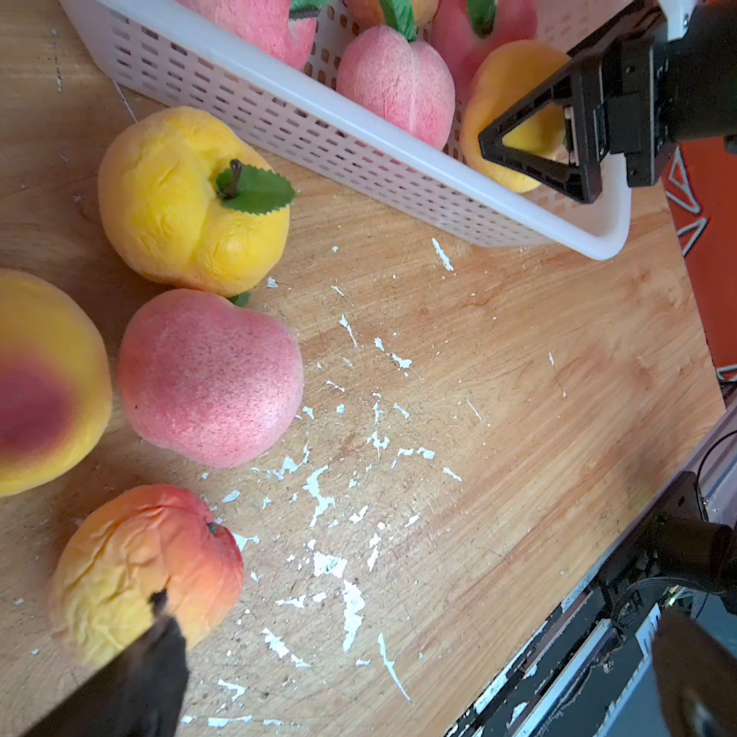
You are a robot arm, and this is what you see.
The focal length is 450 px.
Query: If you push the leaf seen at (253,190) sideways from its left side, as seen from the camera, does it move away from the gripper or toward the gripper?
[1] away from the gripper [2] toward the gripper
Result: 2
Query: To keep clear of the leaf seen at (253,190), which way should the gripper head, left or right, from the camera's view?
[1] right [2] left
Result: 1
